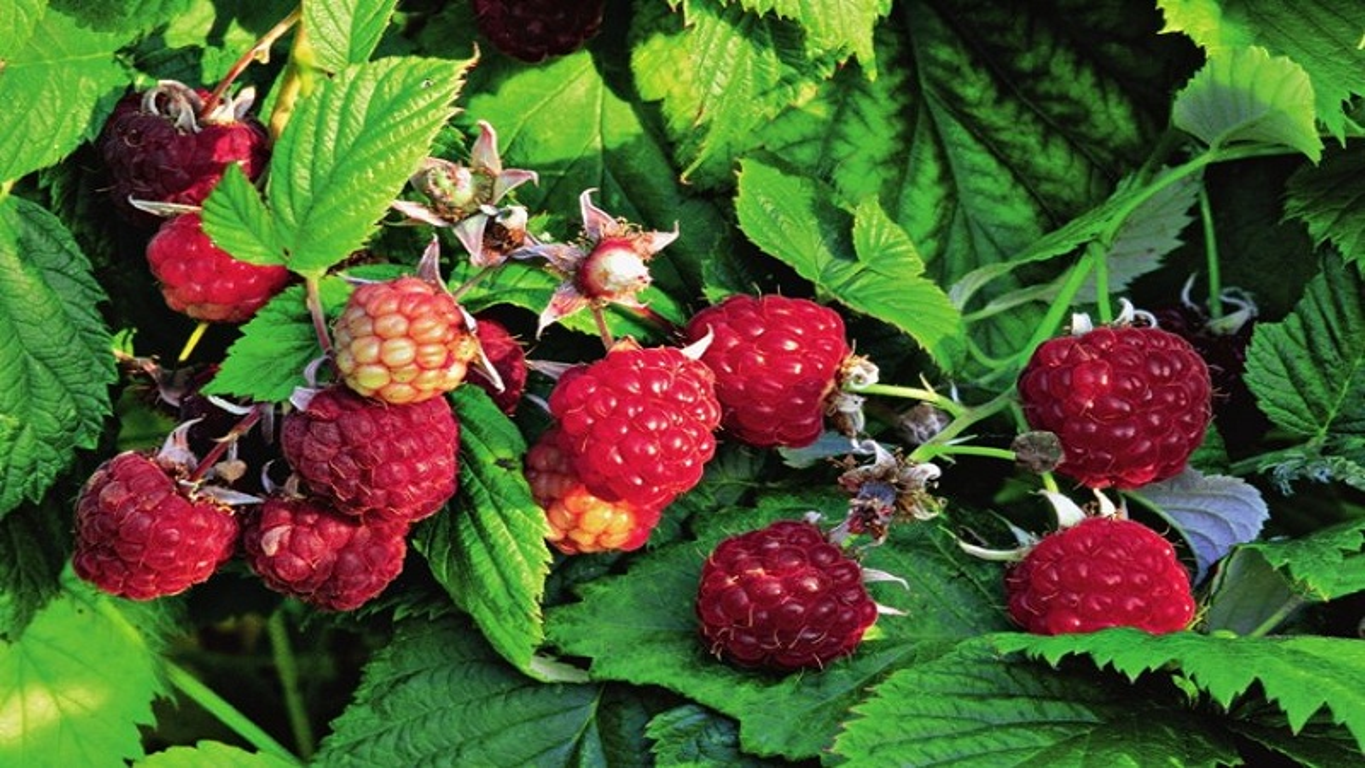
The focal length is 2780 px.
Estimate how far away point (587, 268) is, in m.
0.284
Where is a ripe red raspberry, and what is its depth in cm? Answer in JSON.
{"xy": [1118, 403], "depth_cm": 30.0}
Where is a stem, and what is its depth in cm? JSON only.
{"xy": [290, 685], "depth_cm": 36.3}
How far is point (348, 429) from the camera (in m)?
0.277
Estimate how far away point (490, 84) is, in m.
0.330
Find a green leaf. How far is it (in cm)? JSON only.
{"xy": [492, 533], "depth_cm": 29.1}
